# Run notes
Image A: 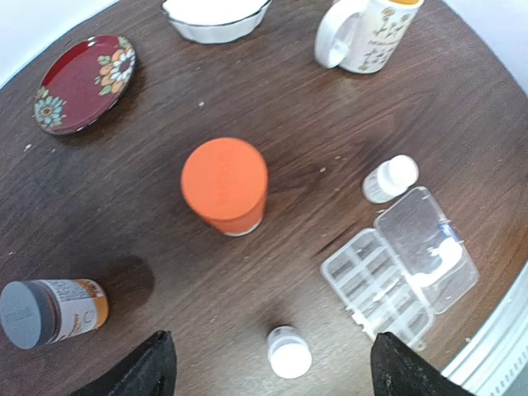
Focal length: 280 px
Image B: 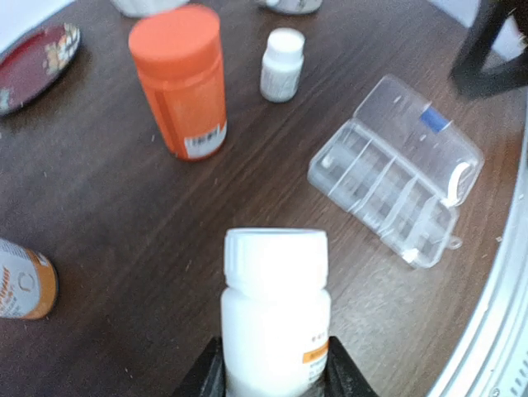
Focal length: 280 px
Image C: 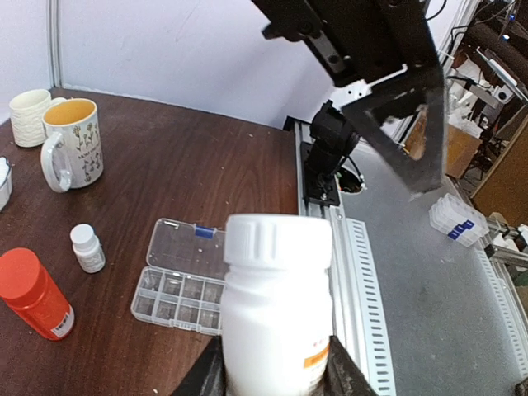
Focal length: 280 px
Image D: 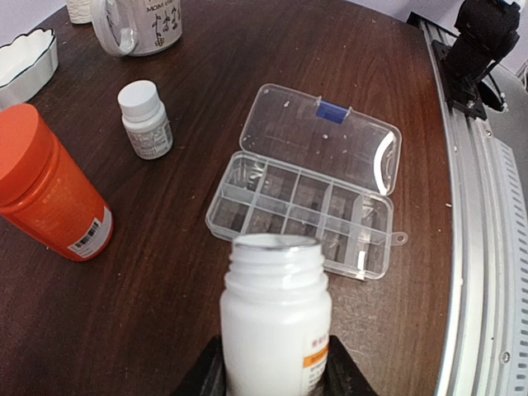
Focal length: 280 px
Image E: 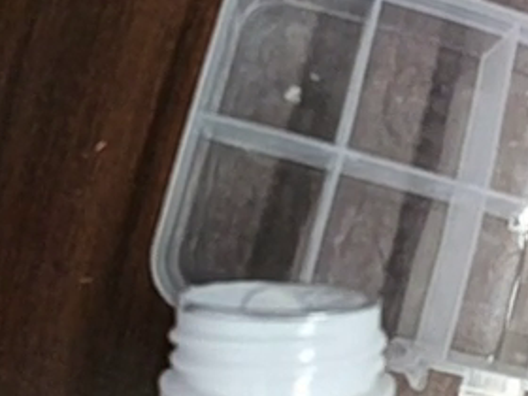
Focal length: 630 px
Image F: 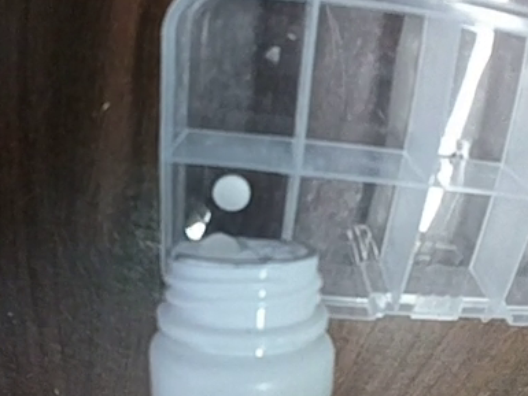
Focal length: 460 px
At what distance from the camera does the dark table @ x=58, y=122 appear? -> Depth: 10 centimeters.
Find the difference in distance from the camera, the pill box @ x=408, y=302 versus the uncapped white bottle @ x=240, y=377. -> The pill box @ x=408, y=302 is 4 centimeters farther back.
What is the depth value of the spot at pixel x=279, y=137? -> 10 centimeters.
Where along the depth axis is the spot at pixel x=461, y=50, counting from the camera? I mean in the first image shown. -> That's 34 centimeters.
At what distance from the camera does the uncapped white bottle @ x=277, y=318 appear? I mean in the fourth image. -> It's roughly 6 centimeters from the lens.
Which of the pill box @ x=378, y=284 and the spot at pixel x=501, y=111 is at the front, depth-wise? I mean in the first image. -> The closer one is the pill box @ x=378, y=284.
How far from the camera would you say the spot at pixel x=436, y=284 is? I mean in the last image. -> The spot at pixel x=436, y=284 sits about 11 centimeters away.
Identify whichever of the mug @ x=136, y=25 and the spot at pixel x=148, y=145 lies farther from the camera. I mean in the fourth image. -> The mug @ x=136, y=25 is farther.
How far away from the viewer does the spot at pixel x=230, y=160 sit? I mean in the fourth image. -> Its depth is about 22 centimeters.
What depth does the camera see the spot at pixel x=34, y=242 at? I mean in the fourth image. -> 17 centimeters.
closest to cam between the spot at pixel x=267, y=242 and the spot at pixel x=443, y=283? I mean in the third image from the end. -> The spot at pixel x=267, y=242 is closer to the camera.
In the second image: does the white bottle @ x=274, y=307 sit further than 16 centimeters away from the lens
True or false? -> False
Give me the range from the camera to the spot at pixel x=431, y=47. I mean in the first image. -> It's roughly 33 centimeters from the lens.
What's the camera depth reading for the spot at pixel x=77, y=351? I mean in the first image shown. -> 23 centimeters from the camera.
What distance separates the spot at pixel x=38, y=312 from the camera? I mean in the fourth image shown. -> The depth is 14 centimeters.
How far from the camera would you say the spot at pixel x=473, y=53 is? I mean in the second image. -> That's 8 centimeters.
